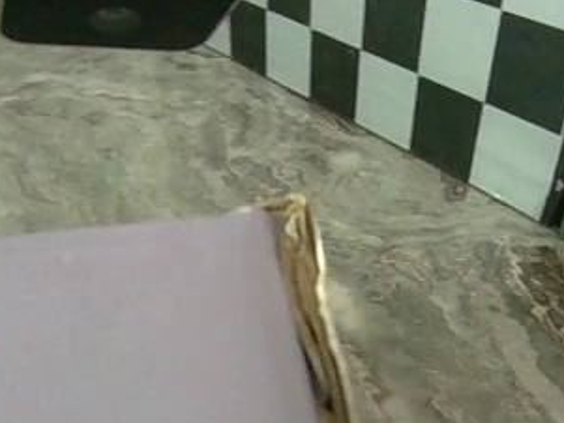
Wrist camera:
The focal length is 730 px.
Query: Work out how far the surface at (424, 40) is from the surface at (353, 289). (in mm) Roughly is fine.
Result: Approx. 129mm
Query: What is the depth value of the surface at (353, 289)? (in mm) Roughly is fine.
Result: Approx. 280mm
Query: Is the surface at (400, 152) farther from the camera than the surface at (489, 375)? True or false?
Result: True
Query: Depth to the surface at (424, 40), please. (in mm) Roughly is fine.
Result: Approx. 342mm
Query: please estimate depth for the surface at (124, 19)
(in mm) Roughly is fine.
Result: Approx. 145mm
